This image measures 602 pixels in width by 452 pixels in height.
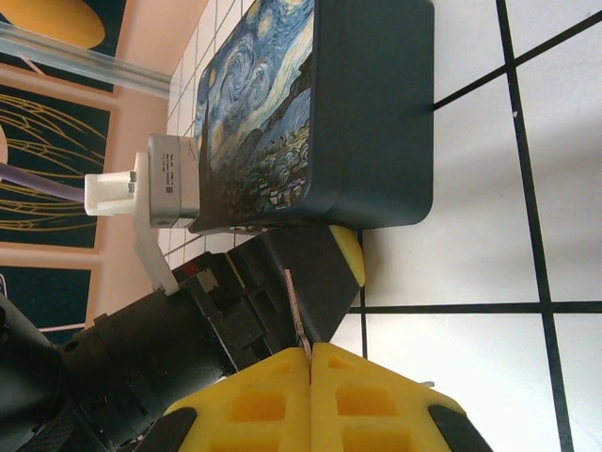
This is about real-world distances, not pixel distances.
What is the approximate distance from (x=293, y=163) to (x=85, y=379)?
0.405 ft

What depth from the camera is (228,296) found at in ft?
0.553

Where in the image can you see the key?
(294, 306)

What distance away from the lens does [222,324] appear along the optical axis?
0.159 m

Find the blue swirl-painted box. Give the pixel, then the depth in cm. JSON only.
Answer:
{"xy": [376, 113], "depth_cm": 16.5}

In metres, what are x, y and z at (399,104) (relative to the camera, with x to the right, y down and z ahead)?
(0.047, -0.059, 0.175)

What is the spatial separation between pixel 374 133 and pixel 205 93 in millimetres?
163

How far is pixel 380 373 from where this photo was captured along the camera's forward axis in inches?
2.91

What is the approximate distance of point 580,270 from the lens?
127mm

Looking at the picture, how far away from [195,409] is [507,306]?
0.131 m

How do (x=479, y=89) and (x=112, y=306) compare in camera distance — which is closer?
(x=479, y=89)

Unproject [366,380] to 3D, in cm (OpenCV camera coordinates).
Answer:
(1.3, 2.9, 7.1)

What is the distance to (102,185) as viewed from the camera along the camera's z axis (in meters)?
0.191

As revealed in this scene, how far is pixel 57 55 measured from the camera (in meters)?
0.757

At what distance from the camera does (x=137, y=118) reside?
0.840m

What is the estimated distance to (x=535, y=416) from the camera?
13.4 centimetres

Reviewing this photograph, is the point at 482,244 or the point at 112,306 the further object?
the point at 112,306

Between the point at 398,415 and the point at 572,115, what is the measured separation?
133 mm

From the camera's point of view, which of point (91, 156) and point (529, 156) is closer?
point (529, 156)
